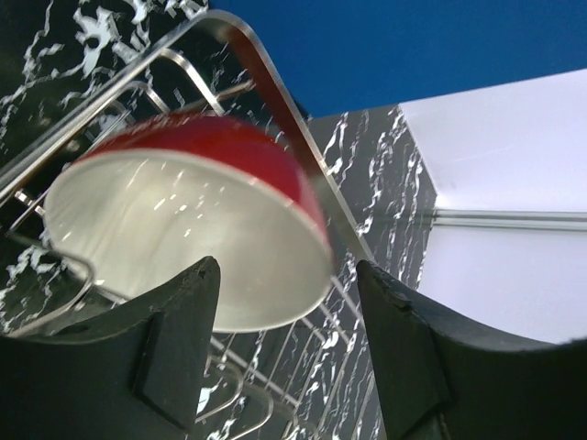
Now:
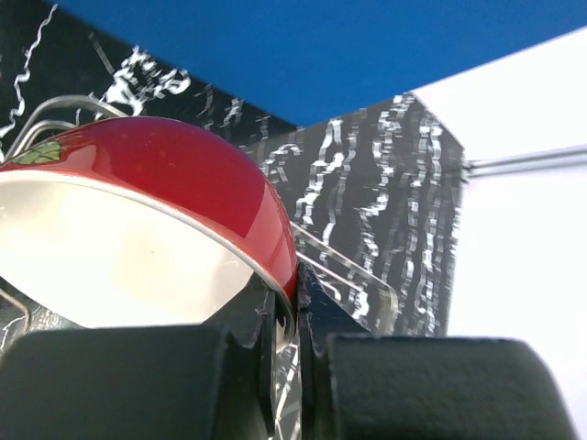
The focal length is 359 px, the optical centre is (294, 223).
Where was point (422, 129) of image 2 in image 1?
[409, 163]
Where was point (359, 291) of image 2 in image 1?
[333, 319]
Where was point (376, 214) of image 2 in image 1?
[360, 235]
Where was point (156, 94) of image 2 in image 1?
[169, 8]
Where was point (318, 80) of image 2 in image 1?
[367, 52]
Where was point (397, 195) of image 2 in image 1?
[382, 223]
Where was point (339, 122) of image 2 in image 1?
[345, 126]
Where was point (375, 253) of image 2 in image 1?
[354, 279]
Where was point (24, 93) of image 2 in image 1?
out of view
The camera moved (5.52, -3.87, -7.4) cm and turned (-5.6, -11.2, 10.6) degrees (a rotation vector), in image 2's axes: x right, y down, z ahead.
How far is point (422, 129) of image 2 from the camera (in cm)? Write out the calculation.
Same point in image 1: (409, 163)
Lens distortion: small
Without the rotation = (409, 163) rotated by (5.6, 11.2, -10.6) degrees = (478, 90)
Shift in x = 478 - 422 = 56 px
Pixels from centre = 478 - 294 = 184 px
Depth = (focal length × move right - pixels from centre × move ahead) / shift = (359 × 5.52 - 184 × (-7.4)) / 56 = (1981.68 - (-1361.6)) / 56 = 3343.28 / 56 = 59.7 cm
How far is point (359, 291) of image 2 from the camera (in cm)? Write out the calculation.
Same point in image 1: (333, 319)
Lens distortion: small
Without the rotation = (333, 319) rotated by (5.6, 11.2, -10.6) degrees = (419, 270)
Shift in x = 419 - 359 = 60 px
Pixels from centre = 419 - 294 = 125 px
Depth = (focal length × move right - pixels from centre × move ahead) / shift = (359 × 5.52 - 125 × (-7.4)) / 60 = (1981.68 - (-925)) / 60 = 2906.68 / 60 = 48.4 cm
